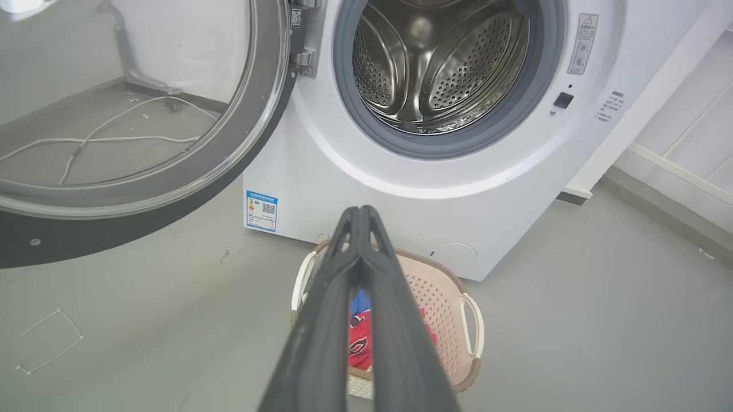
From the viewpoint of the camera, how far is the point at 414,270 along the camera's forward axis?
0.580m

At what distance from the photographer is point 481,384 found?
0.549 m

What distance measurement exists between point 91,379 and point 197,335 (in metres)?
0.156

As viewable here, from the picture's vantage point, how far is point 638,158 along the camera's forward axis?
1491 millimetres

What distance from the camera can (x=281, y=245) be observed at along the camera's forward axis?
27.18 inches

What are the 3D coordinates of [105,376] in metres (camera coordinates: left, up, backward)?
(0.403, -0.281, -0.417)

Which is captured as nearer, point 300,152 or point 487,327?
point 300,152

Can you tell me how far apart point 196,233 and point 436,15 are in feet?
2.646

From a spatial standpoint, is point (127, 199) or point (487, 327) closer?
point (127, 199)

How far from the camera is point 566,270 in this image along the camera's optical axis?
87.4 cm

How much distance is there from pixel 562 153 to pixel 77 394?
86.5 centimetres

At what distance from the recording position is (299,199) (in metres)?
0.600

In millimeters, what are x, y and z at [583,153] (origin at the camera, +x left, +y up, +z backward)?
(-382, 77, -475)

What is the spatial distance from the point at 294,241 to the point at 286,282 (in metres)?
0.119

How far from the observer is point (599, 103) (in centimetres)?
42.4

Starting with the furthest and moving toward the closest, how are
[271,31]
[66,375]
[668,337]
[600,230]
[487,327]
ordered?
[600,230] > [668,337] > [487,327] > [66,375] > [271,31]

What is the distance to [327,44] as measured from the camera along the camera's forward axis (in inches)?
16.99

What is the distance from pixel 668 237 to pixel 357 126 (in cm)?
160.5

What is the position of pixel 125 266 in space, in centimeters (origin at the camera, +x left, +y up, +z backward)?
(48.7, -14.1, -56.3)

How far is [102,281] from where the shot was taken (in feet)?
1.737

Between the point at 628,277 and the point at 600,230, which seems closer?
the point at 628,277

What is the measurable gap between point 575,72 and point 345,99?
364 mm

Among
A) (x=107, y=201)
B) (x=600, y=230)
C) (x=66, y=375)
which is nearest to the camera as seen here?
(x=107, y=201)
